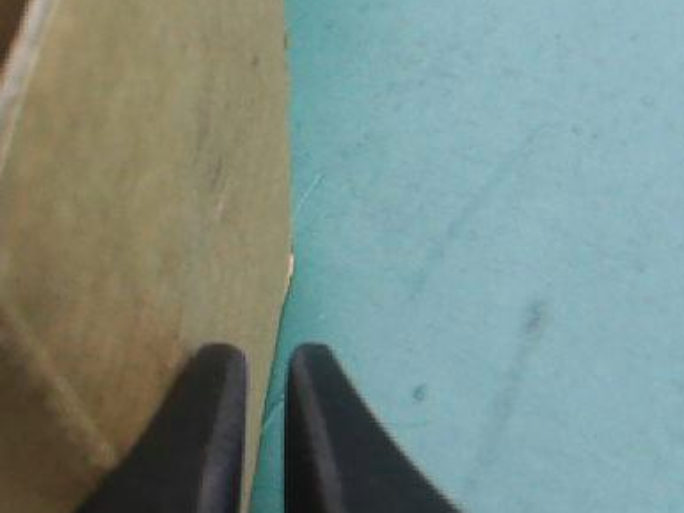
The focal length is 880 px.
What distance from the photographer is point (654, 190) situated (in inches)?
10.17

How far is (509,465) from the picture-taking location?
0.766 ft

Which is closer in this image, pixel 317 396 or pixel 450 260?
pixel 317 396

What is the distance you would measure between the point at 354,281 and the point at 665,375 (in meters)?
0.083

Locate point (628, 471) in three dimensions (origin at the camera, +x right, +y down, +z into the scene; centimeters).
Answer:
(7.0, 5.3, 23.4)

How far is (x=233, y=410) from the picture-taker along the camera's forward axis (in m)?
0.100

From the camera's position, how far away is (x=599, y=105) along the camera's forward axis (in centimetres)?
26.7

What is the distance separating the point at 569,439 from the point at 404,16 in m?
0.134

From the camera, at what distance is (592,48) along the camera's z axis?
0.273m

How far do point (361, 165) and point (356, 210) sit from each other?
14 mm

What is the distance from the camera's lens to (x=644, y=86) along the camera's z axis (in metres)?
0.269

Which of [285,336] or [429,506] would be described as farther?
[285,336]

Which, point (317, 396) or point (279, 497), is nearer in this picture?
point (317, 396)

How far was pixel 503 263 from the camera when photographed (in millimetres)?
251

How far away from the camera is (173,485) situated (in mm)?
84

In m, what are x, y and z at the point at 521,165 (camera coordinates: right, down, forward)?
(0.052, -0.027, 0.261)

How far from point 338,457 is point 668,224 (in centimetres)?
18.9

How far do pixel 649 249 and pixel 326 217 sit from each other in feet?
0.291

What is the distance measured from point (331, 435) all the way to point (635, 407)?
6.43 inches

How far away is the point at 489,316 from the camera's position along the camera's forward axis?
0.807 ft

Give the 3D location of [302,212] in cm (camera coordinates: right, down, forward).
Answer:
(-1.1, -1.3, 25.6)
